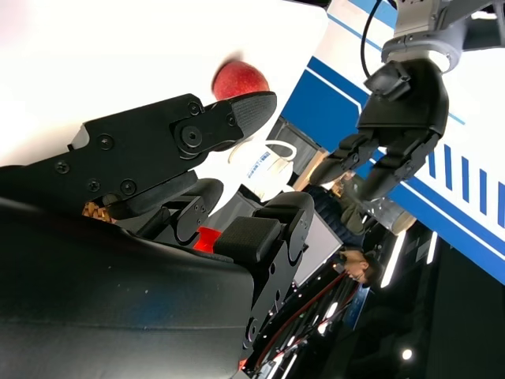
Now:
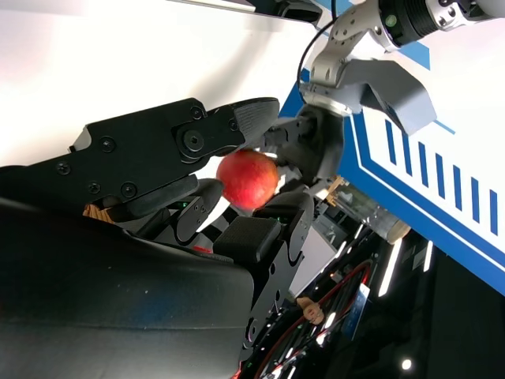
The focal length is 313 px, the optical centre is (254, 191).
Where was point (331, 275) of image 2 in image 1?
[334, 266]
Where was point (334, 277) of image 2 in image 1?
[336, 268]
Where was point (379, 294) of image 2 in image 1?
[382, 285]
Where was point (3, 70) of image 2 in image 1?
[10, 45]
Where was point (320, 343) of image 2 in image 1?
[322, 332]
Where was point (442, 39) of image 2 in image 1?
hidden
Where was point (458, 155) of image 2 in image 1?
[468, 147]
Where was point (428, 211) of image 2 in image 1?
[434, 202]
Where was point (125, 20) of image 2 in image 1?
out of view
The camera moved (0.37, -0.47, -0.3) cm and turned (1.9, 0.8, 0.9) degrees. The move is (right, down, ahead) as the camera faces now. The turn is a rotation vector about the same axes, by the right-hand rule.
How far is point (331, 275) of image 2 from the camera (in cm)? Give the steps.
Same point in image 1: (334, 266)
Lens distortion: small
With the camera's turn undone = (334, 266) rotated by (-1.9, -0.8, -0.9) degrees = (331, 276)
Parallax in y = 276 - 275 = 1 px, too small to triangulate
Depth ≈ 551.0 cm
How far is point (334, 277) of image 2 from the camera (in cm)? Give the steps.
Same point in image 1: (336, 268)
Lens distortion: small
With the camera's turn undone = (336, 268) rotated by (-1.9, -0.8, -0.9) degrees = (333, 278)
Parallax in x = 333 - 334 = -1 px, too small to triangulate
Depth ≈ 546.7 cm
